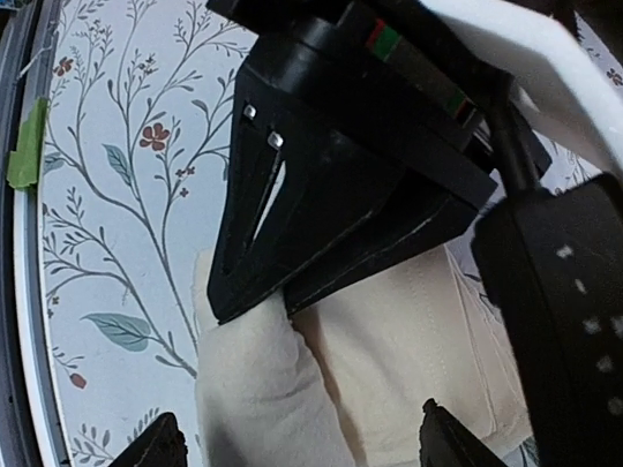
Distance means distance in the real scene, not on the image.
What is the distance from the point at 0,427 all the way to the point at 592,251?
0.229m

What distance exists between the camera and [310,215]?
8.3cm

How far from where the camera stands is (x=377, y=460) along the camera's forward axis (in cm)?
13.0

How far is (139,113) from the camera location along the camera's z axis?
0.603 feet

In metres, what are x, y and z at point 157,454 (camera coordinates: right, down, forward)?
(-0.034, 0.050, 0.074)

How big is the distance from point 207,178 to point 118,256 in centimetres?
5.4

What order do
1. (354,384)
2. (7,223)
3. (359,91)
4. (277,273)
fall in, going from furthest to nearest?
1. (7,223)
2. (354,384)
3. (277,273)
4. (359,91)

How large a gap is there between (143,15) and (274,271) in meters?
0.205

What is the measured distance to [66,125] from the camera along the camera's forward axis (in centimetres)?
18.1

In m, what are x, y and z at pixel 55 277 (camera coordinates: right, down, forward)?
(-0.119, 0.021, 0.156)

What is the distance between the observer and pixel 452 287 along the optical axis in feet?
0.501

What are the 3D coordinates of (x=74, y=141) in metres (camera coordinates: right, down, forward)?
(-0.125, -0.049, 0.178)

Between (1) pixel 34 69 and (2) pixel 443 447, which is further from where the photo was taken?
(1) pixel 34 69

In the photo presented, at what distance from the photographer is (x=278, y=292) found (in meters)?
0.118

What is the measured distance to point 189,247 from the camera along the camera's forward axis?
0.540 ft

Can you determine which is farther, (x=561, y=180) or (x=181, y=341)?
(x=561, y=180)

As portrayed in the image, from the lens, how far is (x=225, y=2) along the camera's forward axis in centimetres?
7.0

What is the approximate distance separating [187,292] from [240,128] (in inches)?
3.07

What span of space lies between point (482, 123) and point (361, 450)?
11.8 cm

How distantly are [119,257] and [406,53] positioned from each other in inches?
5.83

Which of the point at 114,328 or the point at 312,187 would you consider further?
the point at 114,328

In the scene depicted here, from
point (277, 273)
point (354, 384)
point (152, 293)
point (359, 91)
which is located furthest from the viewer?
point (152, 293)

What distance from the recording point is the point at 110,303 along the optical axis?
155 millimetres
